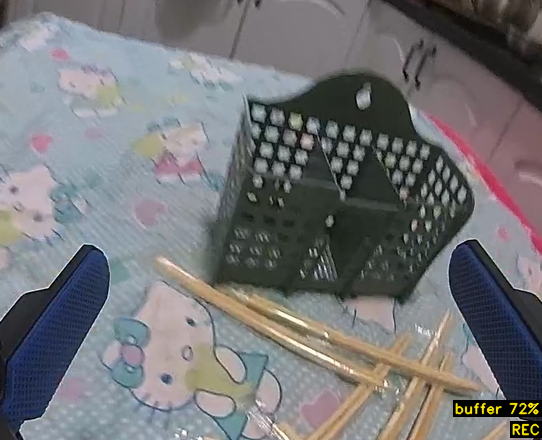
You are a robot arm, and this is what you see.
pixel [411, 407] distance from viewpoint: 266 millimeters
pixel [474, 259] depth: 103 millimeters
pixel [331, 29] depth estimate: 1331 millimeters
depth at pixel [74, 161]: 352 millimeters
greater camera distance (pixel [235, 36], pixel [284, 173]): Pixel [235, 36]
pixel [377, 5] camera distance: 1239 millimeters
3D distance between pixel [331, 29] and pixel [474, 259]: 1407 millimeters
